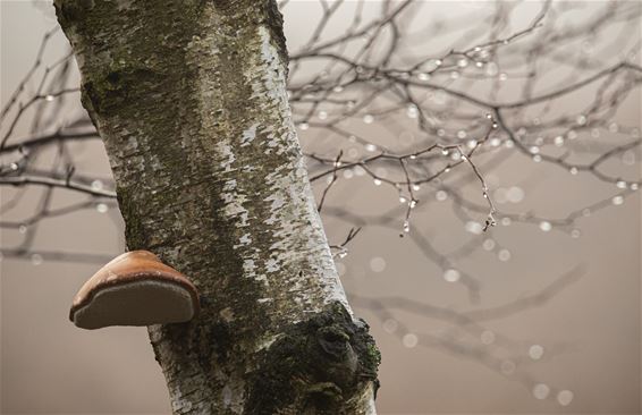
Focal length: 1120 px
| the point at (x=187, y=244) depth (from camera) | 121 centimetres |
| the point at (x=177, y=146) z-depth | 124 centimetres |
| the point at (x=187, y=244) / the shelf mushroom at (x=135, y=294) distance | 8 centimetres |
| depth of the shelf mushroom at (x=135, y=294) | 118 centimetres |
| the point at (x=177, y=146) to the point at (x=287, y=248) straight line | 17 centimetres |
| the point at (x=287, y=248) depth from viewpoint | 121 centimetres |
